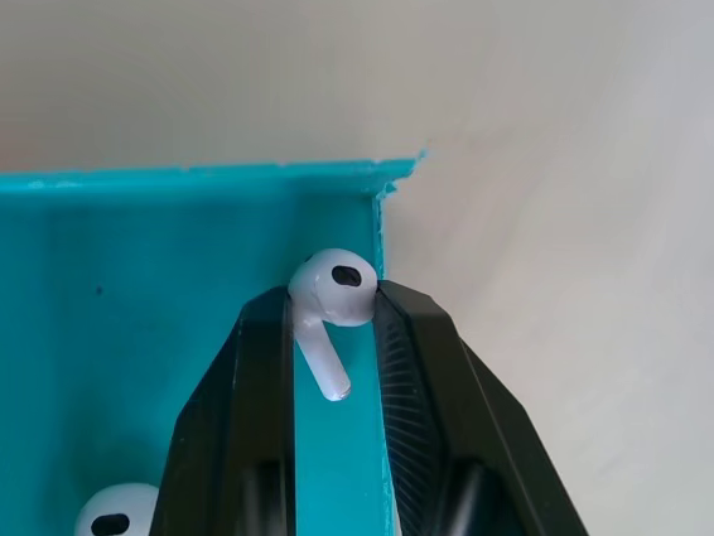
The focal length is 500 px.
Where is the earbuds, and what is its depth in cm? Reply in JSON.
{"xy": [331, 295], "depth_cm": 9.5}
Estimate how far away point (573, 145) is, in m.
0.124
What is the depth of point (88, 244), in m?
0.108
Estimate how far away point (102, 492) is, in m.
0.106
